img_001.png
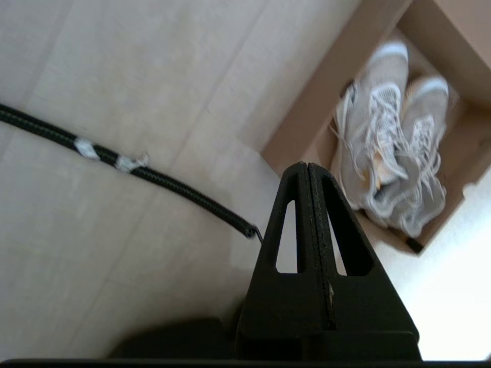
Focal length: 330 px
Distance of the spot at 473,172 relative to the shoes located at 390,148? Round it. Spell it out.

eighteen centimetres

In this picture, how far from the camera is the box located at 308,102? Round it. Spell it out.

fifty-one centimetres

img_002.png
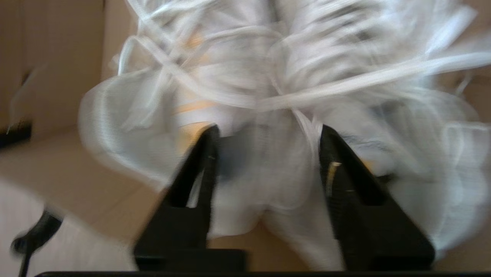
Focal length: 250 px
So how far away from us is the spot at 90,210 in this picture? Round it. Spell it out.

sixteen centimetres

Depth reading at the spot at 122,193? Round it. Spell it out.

eighteen centimetres

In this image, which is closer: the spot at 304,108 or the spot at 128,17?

the spot at 304,108

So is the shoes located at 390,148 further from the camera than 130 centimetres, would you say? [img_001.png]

no

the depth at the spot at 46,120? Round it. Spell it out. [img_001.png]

forty-nine centimetres

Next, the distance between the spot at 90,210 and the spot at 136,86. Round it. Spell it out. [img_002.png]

nine centimetres

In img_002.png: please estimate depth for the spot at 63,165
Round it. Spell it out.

nineteen centimetres

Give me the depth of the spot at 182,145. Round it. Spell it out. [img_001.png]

fifty-four centimetres

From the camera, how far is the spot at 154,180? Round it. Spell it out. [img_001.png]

fifty-three centimetres

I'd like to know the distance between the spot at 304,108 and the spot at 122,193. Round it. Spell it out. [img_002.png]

fourteen centimetres

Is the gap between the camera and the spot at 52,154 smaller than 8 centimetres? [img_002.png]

no

